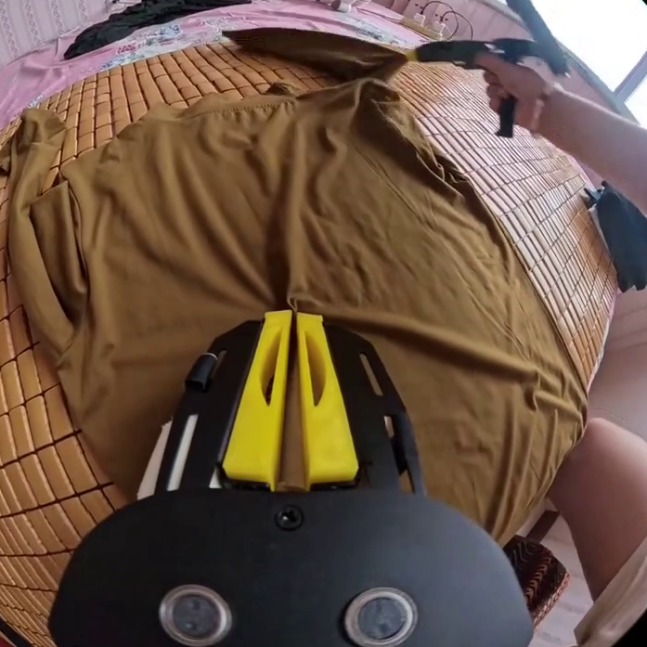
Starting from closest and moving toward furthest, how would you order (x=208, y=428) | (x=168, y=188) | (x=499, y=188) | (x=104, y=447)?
1. (x=208, y=428)
2. (x=104, y=447)
3. (x=168, y=188)
4. (x=499, y=188)

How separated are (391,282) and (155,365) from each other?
0.23m

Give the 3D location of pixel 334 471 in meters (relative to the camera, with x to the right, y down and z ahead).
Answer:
(0.004, 0.038, 0.063)

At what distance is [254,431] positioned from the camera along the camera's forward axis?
0.230 ft

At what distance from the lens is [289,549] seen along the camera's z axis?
0.136 ft

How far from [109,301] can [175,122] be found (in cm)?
25.8

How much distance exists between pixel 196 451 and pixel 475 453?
0.953ft

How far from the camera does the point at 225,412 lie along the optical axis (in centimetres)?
7.2

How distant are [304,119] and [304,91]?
93 millimetres

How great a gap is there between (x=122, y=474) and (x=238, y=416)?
18.4 centimetres

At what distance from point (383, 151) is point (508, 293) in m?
0.26

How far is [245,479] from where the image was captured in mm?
60

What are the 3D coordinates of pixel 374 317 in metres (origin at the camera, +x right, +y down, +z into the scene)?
(0.048, -0.006, 0.245)

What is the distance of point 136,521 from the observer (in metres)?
0.04

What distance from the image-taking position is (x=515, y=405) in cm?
26.8

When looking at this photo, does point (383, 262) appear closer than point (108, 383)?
No

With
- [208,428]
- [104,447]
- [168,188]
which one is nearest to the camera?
[208,428]

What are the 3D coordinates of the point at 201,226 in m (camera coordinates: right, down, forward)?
(-0.116, -0.093, 0.223)

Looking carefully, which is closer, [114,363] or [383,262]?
[114,363]

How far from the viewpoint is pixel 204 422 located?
6.9 cm

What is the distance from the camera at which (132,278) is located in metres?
0.19

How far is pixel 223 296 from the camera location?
212mm
